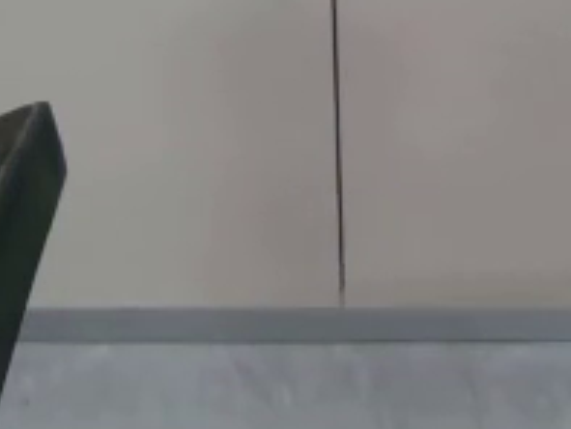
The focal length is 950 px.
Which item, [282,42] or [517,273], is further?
[517,273]

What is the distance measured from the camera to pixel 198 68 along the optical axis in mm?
667

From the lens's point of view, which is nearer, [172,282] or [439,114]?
[439,114]

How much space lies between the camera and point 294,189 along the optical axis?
29.42 inches

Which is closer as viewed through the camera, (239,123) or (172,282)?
(239,123)

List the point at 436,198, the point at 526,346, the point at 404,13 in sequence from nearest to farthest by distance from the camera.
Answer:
1. the point at 404,13
2. the point at 436,198
3. the point at 526,346

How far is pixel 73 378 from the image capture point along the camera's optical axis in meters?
0.96

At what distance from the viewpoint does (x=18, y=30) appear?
65.2cm

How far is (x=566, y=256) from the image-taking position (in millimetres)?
788

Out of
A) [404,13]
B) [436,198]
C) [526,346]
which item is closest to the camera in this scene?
[404,13]

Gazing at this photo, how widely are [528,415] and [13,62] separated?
22.27 inches

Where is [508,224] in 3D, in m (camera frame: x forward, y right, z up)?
(0.766, 0.181, -0.007)

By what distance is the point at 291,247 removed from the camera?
79.7 cm

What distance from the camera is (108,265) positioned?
82.1 centimetres

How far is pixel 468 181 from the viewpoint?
0.73 metres

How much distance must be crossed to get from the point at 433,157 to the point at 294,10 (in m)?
0.17

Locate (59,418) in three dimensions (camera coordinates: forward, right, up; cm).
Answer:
(93.7, -21.7, -19.5)

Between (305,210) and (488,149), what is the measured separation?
0.505 feet

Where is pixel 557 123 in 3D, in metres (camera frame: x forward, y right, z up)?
(0.686, 0.200, 0.068)

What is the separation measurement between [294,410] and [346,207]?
0.26 metres

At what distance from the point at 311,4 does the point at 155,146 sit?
0.17m

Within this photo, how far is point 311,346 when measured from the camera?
966mm

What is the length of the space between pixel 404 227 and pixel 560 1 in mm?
235
